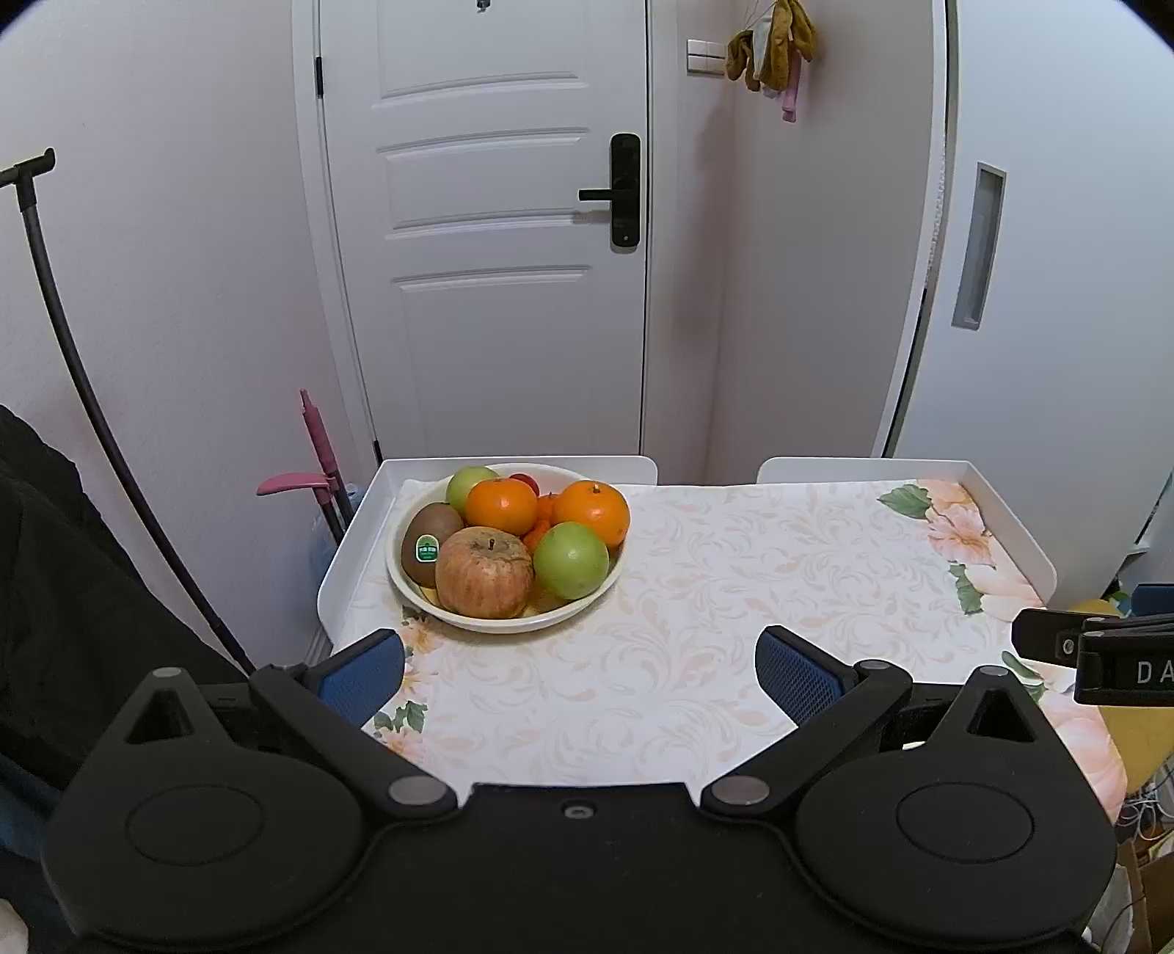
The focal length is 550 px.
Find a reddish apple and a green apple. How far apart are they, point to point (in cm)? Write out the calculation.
Reddish apple: at (483, 573), depth: about 35.6 cm
Green apple: at (571, 561), depth: about 36.3 cm
Difference across the image: about 5.8 cm
Depth difference = 36.3 - 35.6 = 0.7 cm
Distance = sqrt(difference across the image^2 + depth difference^2) = sqrt(5.8^2 + 0.7^2) = 5.8 cm
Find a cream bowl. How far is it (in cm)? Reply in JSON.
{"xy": [469, 623], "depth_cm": 36.2}
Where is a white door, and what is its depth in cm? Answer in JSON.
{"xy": [499, 235], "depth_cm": 116.1}
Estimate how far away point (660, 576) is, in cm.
44.4
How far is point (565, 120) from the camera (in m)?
0.992
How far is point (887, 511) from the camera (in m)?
0.510
